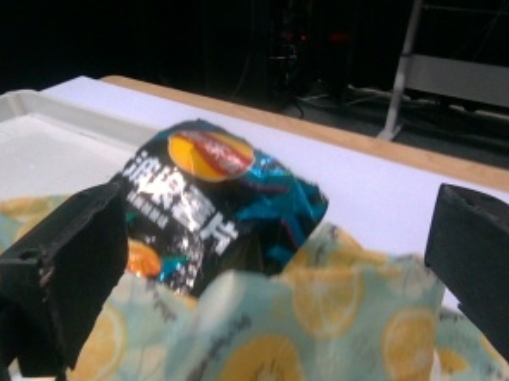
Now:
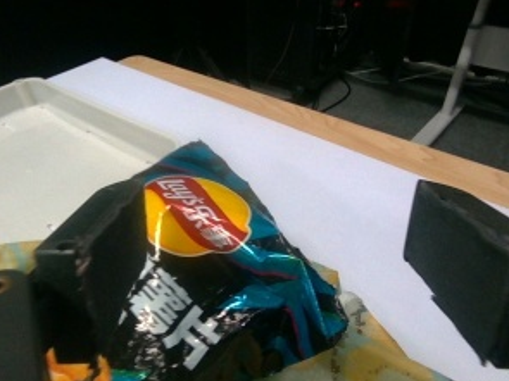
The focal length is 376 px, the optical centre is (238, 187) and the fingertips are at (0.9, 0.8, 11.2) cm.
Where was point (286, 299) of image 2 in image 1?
[280, 211]
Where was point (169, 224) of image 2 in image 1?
[197, 157]
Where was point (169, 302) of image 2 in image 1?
[200, 209]
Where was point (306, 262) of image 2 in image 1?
[297, 177]
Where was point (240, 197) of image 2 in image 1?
[242, 141]
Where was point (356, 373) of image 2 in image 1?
[334, 265]
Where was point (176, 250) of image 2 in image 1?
[203, 176]
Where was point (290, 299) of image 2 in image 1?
[284, 210]
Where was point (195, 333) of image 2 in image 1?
[220, 231]
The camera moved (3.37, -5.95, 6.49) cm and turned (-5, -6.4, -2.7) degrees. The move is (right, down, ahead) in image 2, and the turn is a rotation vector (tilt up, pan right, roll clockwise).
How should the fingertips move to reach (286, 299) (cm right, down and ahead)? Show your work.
Same point in image 1: (280, 211)
Lens distortion: small
With the camera's turn undone = (280, 211) rotated by (5, 6.4, 2.7) degrees = (323, 181)
Parallax in y = 181 - 299 = -118 px
Pixels from centre = 181 - 187 = -6 px
Depth = (focal length * move down - pixels from centre * move ahead) / parallax = (376 * (-5.95) - (-6) * 6.49) / (-118) = (-2237.2 - (-38.94)) / (-118) = -2198.26 / (-118) = 18.6 cm
Right of the camera = (x - centre x) * depth / focal length = (286 - 238) * 18.6 / 376 = 2.4 cm
Down from the camera = (y - centre y) * depth / focal length = (299 - 187) * 18.6 / 376 = 5.5 cm
Offset = (right, down, depth) - fingertips = (2.4, 5.5, 18.6) - (0.9, 0.8, 11.2) = (1.5, 4.7, 7.4) cm
Between the fingers? no
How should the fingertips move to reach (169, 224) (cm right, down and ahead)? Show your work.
Same point in image 1: (197, 157)
Lens distortion: small
With the camera's turn undone = (197, 157) rotated by (5, 6.4, 2.7) degrees = (241, 123)
Parallax in y = 123 - 224 = -101 px
Pixels from centre = 123 - 187 = -64 px
Depth = (focal length * move down - pixels from centre * move ahead) / parallax = (376 * (-5.95) - (-64) * 6.49) / (-101) = (-2237.2 - (-415.36)) / (-101) = -1821.84 / (-101) = 18.0 cm
Right of the camera = (x - centre x) * depth / focal length = (169 - 238) * 18.0 / 376 = -3.3 cm
Down from the camera = (y - centre y) * depth / focal length = (224 - 187) * 18.0 / 376 = 1.8 cm
Offset = (right, down, depth) - fingertips = (-3.3, 1.8, 18.0) - (0.9, 0.8, 11.2) = (-4.2, 1.0, 6.8) cm
Between the fingers? no
